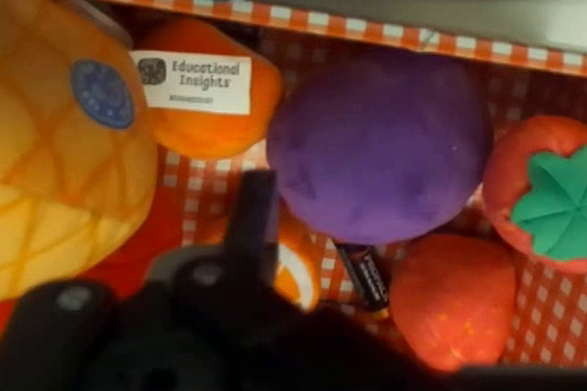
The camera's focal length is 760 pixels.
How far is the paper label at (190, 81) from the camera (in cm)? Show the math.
True size ≈ 1.9 cm
Endpoints: (189, 110), (193, 53)
Size in the image = √((193 - 189)² + (110 - 53)²) = 57 px
Depth = focal length × true size / size in the image = 760 × 1.9 / 57 = 25.3 cm
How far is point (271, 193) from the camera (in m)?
0.144
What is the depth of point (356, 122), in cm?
25.3
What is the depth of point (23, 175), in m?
0.171
